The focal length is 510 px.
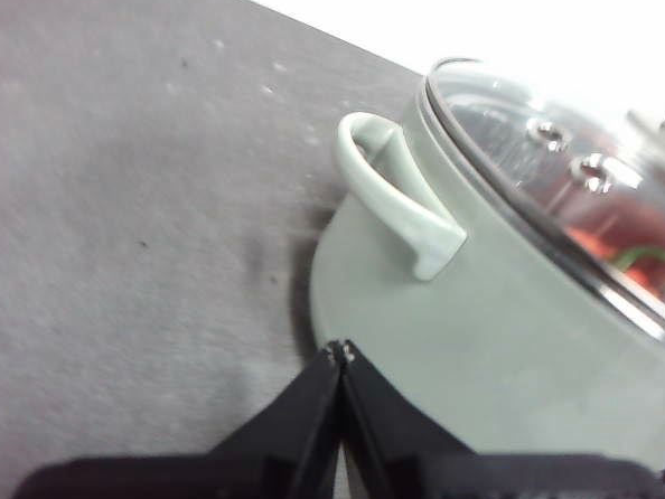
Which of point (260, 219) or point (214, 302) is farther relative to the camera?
point (260, 219)

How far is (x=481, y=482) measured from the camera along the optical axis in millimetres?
53

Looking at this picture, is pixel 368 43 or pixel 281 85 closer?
pixel 281 85

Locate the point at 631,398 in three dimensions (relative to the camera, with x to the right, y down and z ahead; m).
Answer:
(0.092, 0.046, 0.155)

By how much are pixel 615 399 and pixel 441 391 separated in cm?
5.7

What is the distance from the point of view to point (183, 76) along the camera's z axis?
0.435m

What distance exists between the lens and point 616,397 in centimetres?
15.7

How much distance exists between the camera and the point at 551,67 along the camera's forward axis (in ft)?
2.745

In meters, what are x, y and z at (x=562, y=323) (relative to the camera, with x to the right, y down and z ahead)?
(0.071, 0.023, 0.156)

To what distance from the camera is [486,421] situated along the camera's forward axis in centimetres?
18.1

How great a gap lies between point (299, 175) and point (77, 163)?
0.159 m

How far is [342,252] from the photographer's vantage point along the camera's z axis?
238 mm

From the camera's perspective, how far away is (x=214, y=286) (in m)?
0.274

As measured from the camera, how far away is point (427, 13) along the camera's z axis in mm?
744

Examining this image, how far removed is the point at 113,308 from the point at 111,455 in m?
0.071

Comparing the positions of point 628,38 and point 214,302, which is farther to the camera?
point 628,38

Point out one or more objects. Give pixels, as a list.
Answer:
- lid (533,141)
- orange pumpkin (617,238)

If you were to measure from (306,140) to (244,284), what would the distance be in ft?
0.664
